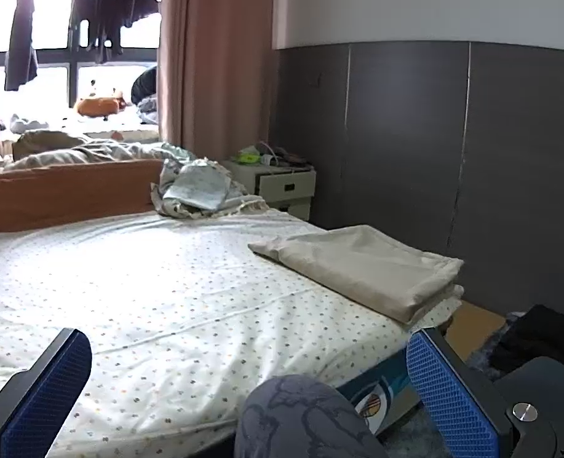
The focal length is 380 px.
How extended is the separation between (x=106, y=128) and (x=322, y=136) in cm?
129.0

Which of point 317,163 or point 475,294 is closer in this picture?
point 475,294

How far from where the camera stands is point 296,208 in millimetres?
2180

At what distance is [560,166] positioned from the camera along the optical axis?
1.170 metres

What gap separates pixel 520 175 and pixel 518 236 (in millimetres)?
252

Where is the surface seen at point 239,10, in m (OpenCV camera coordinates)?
(-0.229, -1.304, 1.972)

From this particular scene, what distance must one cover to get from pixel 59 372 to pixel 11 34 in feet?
7.968

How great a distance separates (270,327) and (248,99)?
1843mm

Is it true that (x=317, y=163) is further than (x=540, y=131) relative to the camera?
Yes

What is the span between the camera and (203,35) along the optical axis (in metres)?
1.875

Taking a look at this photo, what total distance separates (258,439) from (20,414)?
13.84 inches

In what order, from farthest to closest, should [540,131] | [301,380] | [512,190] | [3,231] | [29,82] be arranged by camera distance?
1. [29,82]
2. [512,190]
3. [540,131]
4. [3,231]
5. [301,380]

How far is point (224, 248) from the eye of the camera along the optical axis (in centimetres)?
93.9

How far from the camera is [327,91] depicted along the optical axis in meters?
2.039

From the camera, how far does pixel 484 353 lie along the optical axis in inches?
47.77

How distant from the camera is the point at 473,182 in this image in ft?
4.900

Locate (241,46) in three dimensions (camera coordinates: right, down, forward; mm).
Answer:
(-226, -1091, 2064)

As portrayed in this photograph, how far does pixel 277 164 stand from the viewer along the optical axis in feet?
6.924

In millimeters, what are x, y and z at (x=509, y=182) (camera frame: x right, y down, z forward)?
(953, -185, 1362)

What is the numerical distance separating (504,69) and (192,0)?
1601 millimetres

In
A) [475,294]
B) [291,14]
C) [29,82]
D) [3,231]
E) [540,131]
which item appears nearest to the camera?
[3,231]

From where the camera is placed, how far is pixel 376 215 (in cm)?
194.3

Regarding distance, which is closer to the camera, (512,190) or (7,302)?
(7,302)
